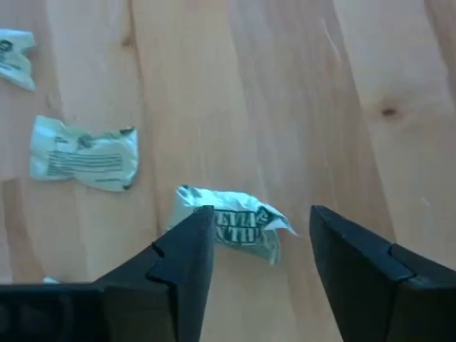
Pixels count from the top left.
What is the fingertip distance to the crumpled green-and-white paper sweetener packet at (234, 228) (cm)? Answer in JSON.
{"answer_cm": 1.9}

